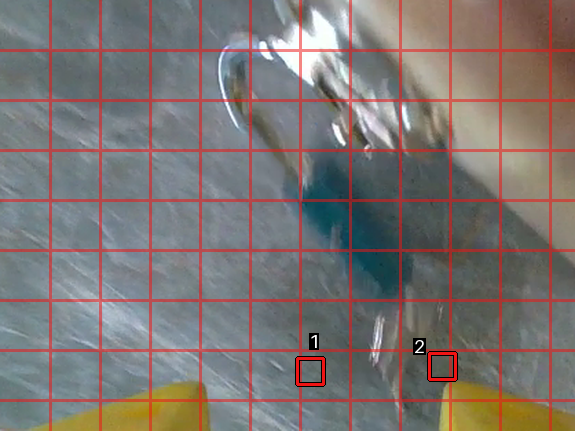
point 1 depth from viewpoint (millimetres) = 132
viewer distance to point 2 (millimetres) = 124
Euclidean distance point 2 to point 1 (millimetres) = 32
